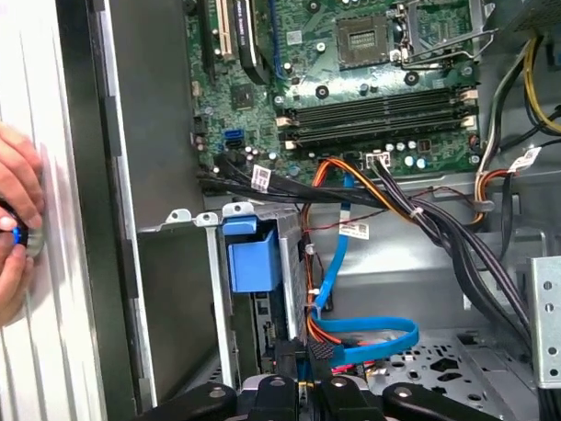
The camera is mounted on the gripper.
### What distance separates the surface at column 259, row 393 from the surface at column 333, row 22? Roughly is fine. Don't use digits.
thirty-one centimetres

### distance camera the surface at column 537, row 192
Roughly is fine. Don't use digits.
twenty-one centimetres

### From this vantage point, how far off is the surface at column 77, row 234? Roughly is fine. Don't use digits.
forty centimetres

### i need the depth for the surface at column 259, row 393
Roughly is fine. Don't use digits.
ten centimetres

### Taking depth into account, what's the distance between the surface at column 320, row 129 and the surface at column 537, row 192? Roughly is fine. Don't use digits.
seventeen centimetres

